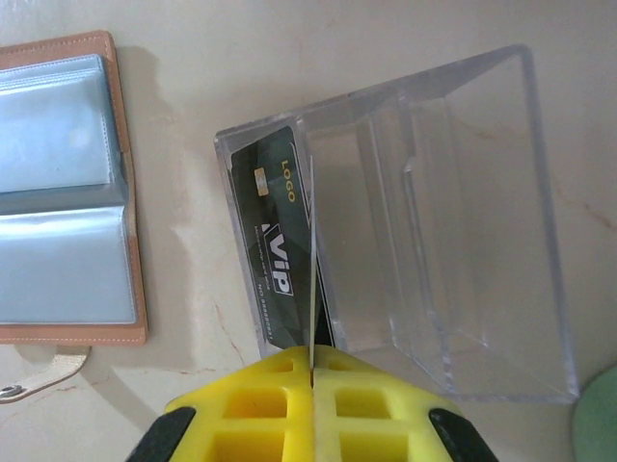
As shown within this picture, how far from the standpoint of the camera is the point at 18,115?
0.619 feet

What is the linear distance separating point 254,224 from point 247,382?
8.8cm

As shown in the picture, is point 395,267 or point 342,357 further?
point 395,267

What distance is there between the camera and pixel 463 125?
161 mm

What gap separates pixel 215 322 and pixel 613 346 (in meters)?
0.182

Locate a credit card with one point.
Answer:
(312, 241)

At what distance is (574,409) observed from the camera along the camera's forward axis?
6.59 inches

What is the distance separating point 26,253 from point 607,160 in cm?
27.8

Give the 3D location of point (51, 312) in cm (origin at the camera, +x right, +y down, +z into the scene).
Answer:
(-13.7, 4.4, 20.2)

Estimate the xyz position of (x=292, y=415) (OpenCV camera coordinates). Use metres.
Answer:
(-0.002, 0.030, 0.061)

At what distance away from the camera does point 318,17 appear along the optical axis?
0.546ft

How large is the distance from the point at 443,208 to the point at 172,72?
0.143m

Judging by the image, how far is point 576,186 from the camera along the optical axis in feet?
0.512

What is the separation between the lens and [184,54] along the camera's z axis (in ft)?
0.589

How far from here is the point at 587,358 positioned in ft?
0.537

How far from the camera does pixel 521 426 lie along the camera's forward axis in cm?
17.3

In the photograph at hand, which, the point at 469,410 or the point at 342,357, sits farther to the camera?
the point at 469,410

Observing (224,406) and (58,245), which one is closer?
(224,406)
